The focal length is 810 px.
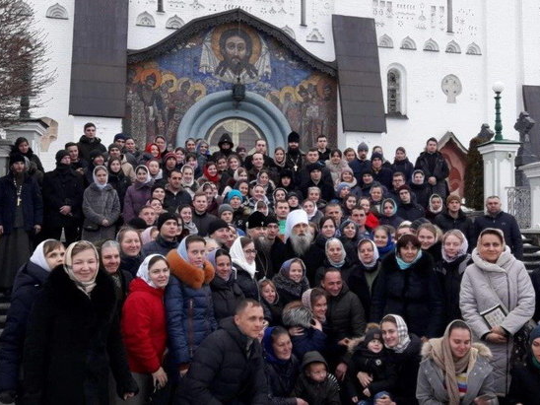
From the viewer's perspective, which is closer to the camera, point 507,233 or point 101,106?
point 507,233

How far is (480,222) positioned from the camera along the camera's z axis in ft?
33.7

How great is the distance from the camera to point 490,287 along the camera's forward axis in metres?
6.83

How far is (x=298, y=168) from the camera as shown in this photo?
44.1 feet

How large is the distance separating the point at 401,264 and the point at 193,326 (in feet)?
6.83

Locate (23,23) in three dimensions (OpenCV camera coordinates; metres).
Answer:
(-4.19, -3.05, 13.89)

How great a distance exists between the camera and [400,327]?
21.4 ft

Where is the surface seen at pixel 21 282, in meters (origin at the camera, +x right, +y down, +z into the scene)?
(-1.74, 0.56, 5.71)

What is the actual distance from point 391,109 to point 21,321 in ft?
63.2

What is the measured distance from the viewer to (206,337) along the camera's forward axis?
5921mm

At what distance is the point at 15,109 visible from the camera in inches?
465

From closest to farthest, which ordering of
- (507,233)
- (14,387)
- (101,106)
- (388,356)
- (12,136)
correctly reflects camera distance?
(14,387) → (388,356) → (507,233) → (12,136) → (101,106)

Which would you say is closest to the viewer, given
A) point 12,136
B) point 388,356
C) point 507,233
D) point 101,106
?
point 388,356

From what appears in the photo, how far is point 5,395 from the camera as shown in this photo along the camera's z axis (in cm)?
524

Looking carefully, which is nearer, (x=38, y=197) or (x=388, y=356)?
(x=388, y=356)

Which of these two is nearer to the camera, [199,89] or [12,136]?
[12,136]

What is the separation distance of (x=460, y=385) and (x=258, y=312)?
1.58 m

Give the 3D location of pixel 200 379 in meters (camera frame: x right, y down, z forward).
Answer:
(-0.48, 1.22, 5.59)

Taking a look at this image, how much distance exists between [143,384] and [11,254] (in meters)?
4.29

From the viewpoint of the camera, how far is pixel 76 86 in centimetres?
2024

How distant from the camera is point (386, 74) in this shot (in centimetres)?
2353

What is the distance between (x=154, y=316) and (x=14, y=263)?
425cm

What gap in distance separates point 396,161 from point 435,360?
7.76 m
